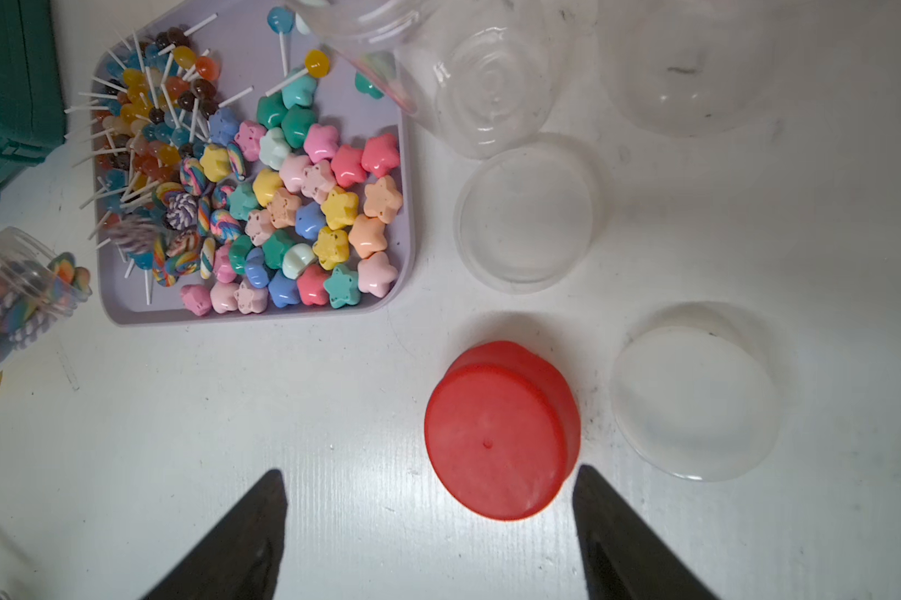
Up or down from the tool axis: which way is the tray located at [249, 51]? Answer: up
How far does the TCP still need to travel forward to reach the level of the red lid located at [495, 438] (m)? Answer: 0.053 m
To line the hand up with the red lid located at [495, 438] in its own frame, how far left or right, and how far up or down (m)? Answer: right by 0.032 m, down by 0.041 m
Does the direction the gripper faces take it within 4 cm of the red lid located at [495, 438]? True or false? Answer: false
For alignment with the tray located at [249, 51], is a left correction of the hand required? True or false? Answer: true
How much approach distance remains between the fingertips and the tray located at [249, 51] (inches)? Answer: 9.3 in
